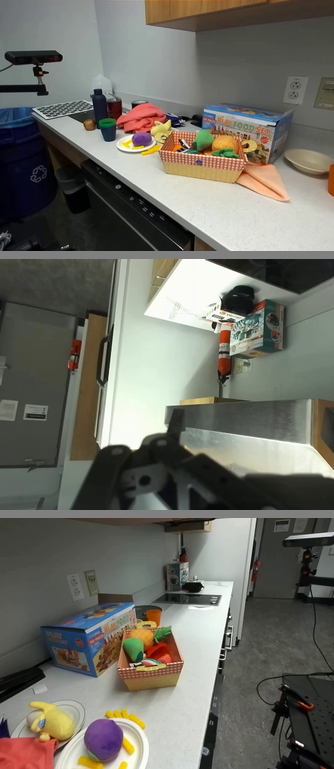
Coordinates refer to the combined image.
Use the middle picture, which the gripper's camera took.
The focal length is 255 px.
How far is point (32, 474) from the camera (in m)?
3.733
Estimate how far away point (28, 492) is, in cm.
368.3
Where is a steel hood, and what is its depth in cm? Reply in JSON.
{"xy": [236, 416], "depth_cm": 59.8}
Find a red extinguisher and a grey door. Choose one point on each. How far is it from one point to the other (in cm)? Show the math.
Red extinguisher: pixel (224, 360), depth ≈ 172.2 cm
Grey door: pixel (38, 374), depth ≈ 392.2 cm
Gap in the image plane ≈ 266.7 cm
Depth gap = 392.2 − 172.2 = 220.0 cm
Distance = √(gap in the image plane² + depth gap²) = √(266.7² + 220.0²) = 345.7 cm
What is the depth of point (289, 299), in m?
1.262
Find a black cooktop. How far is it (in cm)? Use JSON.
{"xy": [285, 273], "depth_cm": 104.3}
